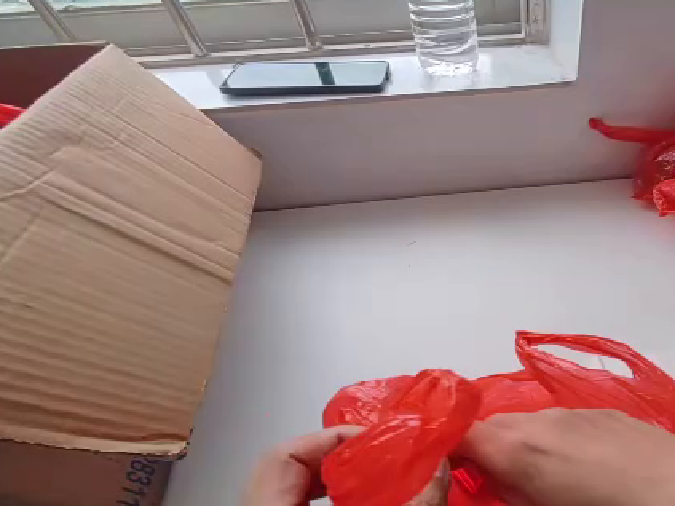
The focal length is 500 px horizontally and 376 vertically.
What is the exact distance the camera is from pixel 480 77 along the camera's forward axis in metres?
0.531

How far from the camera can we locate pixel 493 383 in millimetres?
289

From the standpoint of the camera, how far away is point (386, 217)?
68.2cm

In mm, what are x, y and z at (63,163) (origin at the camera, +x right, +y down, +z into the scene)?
(-147, -66, 358)

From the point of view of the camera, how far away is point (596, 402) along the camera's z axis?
0.237 meters

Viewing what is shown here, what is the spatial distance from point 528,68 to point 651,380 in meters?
0.460

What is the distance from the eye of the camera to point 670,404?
21.0 cm

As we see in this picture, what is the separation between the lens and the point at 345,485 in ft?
0.557

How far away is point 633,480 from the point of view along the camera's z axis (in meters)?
0.156

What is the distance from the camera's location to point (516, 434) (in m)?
0.193

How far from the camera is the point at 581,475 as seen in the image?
0.166m

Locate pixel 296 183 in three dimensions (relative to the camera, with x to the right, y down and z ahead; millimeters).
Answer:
(-46, -118, 710)

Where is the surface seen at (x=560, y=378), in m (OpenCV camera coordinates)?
(0.119, 0.092, 0.254)
